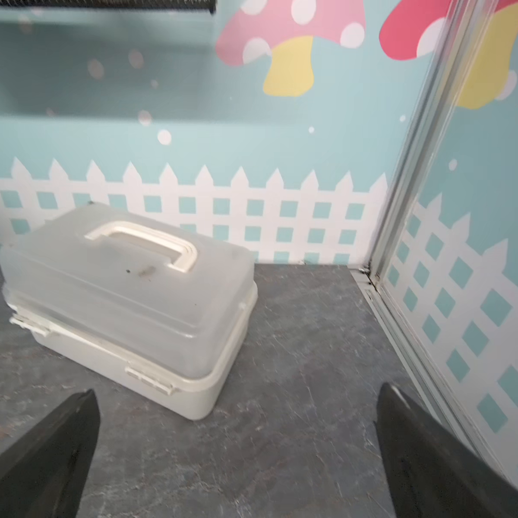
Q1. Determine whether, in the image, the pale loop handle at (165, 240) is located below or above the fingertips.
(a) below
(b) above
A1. (b) above

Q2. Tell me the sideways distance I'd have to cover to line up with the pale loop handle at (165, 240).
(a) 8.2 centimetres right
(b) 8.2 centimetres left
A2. (b) 8.2 centimetres left

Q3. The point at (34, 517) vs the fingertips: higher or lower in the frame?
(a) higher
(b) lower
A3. (b) lower

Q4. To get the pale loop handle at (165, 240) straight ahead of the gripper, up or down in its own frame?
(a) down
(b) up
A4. (a) down

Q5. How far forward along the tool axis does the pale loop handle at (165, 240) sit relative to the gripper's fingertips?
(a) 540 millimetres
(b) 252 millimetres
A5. (b) 252 millimetres

